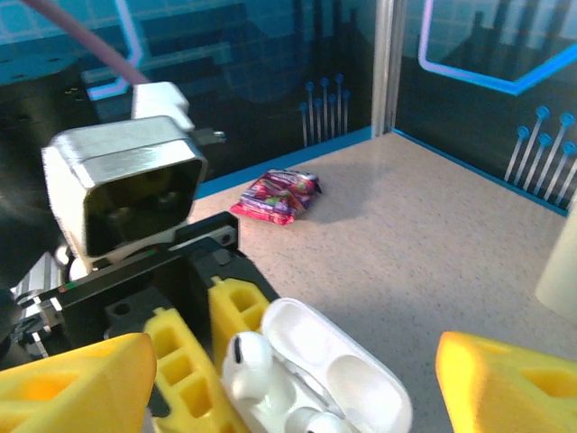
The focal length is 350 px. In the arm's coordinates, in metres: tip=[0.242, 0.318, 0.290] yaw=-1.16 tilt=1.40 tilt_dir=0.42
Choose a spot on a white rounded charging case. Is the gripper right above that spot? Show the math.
White rounded charging case: at (373, 400)
Where the gripper would land: (302, 409)
Gap right in the picture ≈ 0.022 m
Gap up in the picture ≈ 0.000 m
Picture right, in the arm's axes = (cos(yaw), sin(yaw)) = (cos(-1.16), sin(-1.16)) = (0.399, -0.917)
Picture up, in the arm's axes = (-sin(yaw), cos(yaw)) = (0.917, 0.399)
Move = gap right * picture right + gap up * picture up = 0.022 * (0.399, -0.917) + 0.000 * (0.917, 0.399) = (0.009, -0.020) m
New position = tip + move = (0.242, 0.318) + (0.009, -0.020) = (0.251, 0.298) m
Length of the move = sqrt(0.009^2 + (-0.020)^2) = 0.022 m
Lined up (within 0.02 m)? 0.022 >= 0.02, so no
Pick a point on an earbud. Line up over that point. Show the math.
Earbud: at (307, 419)
Where the gripper would land: (302, 409)
Gap right in the picture ≈ 0.002 m
Gap up in the picture ≈ -0.004 m
Picture right, in the arm's axes = (cos(yaw), sin(yaw)) = (cos(-1.16), sin(-1.16)) = (0.399, -0.917)
Picture up, in the arm's axes = (-sin(yaw), cos(yaw)) = (0.917, 0.399)
Move = gap right * picture right + gap up * picture up = 0.002 * (0.399, -0.917) + (-0.004) * (0.917, 0.399) = (-0.003, -0.003) m
New position = tip + move = (0.242, 0.318) + (-0.003, -0.003) = (0.239, 0.315) m
Length of the move = sqrt((-0.003)^2 + (-0.003)^2) = 0.004 m
Lined up before moving (within 0.02 m)? 0.004 < 0.02, so yes
